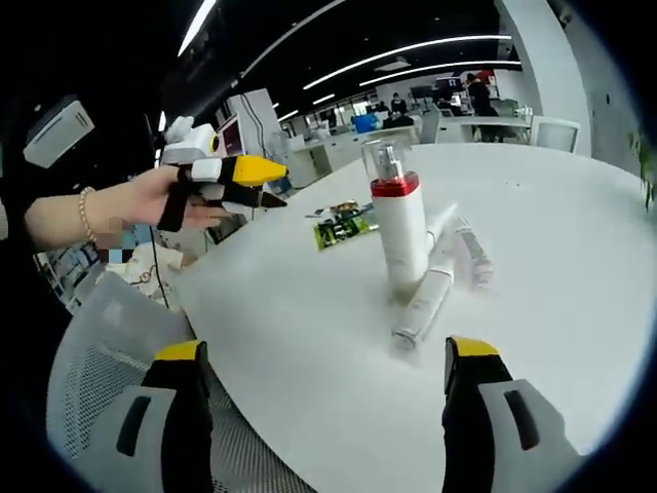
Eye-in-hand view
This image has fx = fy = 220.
does pixel [507, 250] sit closer to the lens than the red-collared pump bottle at [398, 228] does
Return JSON.
Answer: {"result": false}
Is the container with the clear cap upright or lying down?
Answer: It is standing upright.
Estimate how far the point at [342, 231] lies from the white tube at [421, 306] in the physical scene. (Unit: m) Return JSON.
Answer: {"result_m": 0.252}
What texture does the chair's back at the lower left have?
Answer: It has a fine mesh texture.
Is it the case that pixel [455, 85] is closer to the camera than pixel [331, 393]? Return JSON.
Answer: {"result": false}
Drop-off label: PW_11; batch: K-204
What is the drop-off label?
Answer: The drop-off label is PW_11.
Do you think the point at [342, 231] or the white tube at [421, 306] is closer to the camera? Return JSON.
Answer: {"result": "white tube"}
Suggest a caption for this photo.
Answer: Toiletry containers and small packets sit on a white table in a busy office.
